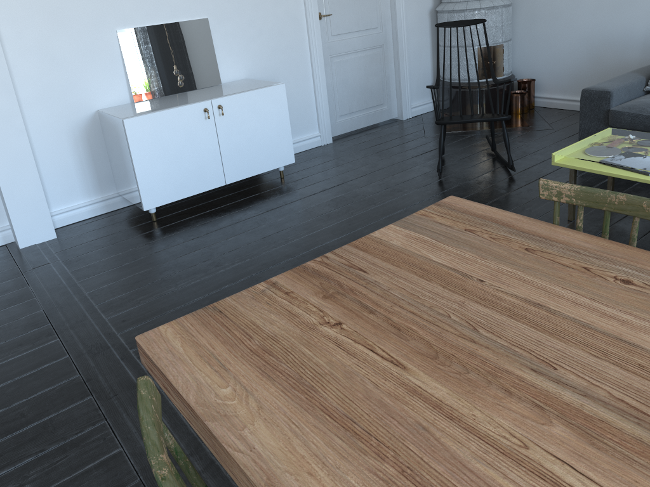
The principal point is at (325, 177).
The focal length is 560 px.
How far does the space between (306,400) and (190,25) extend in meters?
3.66

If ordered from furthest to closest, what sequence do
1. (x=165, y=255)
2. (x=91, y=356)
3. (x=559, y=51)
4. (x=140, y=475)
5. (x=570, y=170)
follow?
(x=559, y=51) > (x=165, y=255) > (x=570, y=170) > (x=91, y=356) > (x=140, y=475)

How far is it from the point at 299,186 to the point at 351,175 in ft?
1.35

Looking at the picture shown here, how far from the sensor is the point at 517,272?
127cm

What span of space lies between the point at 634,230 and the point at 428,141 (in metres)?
3.53

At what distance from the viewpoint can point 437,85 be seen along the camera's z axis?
13.8 ft

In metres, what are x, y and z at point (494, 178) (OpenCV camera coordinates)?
(1.16, 0.01, 3.84)

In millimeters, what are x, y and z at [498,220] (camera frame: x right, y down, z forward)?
(477, 120, 1537)

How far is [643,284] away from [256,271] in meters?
2.07

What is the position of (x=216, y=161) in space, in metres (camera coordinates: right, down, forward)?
(-0.76, -0.11, 3.88)

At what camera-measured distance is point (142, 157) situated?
3.56m

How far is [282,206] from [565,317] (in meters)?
2.79

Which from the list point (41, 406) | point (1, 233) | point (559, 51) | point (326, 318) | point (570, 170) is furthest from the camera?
point (559, 51)

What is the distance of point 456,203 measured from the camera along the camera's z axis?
1.68 metres

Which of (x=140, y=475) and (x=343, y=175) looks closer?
(x=140, y=475)

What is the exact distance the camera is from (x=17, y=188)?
11.4 feet

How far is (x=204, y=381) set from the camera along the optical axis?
3.36 feet

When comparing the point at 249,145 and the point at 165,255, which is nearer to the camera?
the point at 165,255

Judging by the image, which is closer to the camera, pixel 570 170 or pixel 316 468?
pixel 316 468

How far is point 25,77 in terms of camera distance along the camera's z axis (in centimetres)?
357

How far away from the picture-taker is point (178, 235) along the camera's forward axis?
3503 millimetres

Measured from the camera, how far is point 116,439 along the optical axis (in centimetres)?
190

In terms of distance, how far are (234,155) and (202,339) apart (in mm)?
2872
